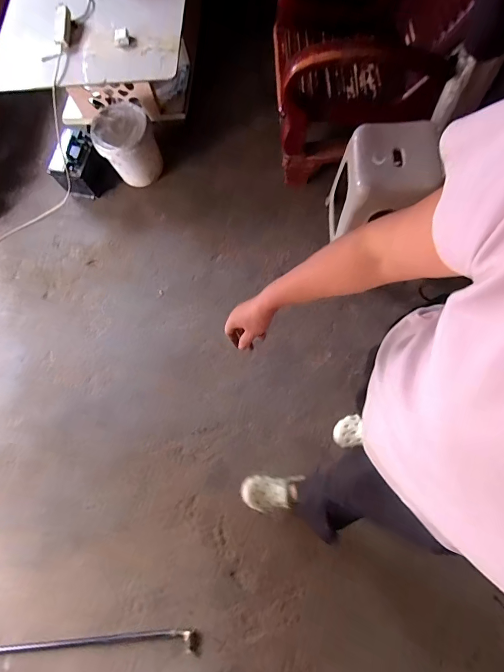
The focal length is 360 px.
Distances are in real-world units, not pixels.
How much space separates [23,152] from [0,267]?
572 millimetres

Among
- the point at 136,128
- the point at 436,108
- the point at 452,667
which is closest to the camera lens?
the point at 452,667

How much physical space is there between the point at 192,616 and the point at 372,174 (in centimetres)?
162.2

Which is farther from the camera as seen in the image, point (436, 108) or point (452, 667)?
point (436, 108)

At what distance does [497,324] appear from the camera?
20.2 cm

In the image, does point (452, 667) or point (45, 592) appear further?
point (45, 592)

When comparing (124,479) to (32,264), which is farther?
(32,264)

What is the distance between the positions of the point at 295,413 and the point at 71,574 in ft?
3.36

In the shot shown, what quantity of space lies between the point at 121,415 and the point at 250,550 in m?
0.70

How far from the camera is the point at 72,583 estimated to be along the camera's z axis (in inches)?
51.91

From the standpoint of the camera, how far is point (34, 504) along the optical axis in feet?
4.58

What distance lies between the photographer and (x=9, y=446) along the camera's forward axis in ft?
4.66

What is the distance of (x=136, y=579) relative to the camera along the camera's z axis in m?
1.32

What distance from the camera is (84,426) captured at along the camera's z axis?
142.4 centimetres

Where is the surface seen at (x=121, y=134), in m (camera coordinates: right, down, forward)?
(-0.568, -0.881, 1.568)

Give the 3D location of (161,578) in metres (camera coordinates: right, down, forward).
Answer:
(-0.331, 0.885, 1.312)

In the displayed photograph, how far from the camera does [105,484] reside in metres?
1.40

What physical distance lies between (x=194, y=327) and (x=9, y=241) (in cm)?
95.1

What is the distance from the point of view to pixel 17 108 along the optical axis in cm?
160.4

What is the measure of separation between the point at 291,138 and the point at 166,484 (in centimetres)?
141.3

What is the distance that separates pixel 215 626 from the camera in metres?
1.26

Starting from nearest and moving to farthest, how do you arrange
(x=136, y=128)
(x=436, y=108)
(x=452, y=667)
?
(x=452, y=667)
(x=436, y=108)
(x=136, y=128)

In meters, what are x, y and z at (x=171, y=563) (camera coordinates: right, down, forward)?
(-0.296, 0.839, 1.324)
